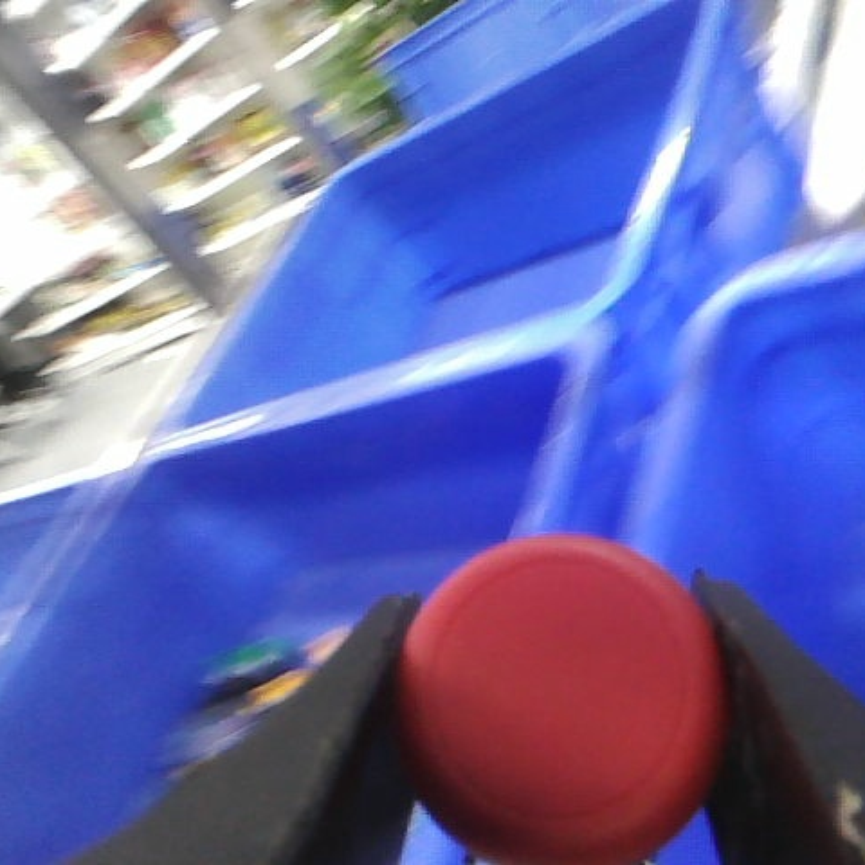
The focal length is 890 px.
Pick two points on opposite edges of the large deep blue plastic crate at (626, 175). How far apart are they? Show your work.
Real size ~ 48.9 cm
Edges: (177, 422), (764, 117)
Apparent size = sqrt((764 - 177)**2 + (422 - 117)**2) = 662 px
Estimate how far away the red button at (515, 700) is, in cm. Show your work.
Real size ~ 3.5 cm
Edges: (399, 700), (723, 700)
Apparent size = 723 - 399 = 324 px
Distance from the camera = focal length * real size / apparent size = 890 * 3.5 / 324 = 9.6 cm
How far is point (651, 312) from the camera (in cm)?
46.2
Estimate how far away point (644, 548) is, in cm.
31.8
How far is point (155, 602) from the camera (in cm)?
64.6
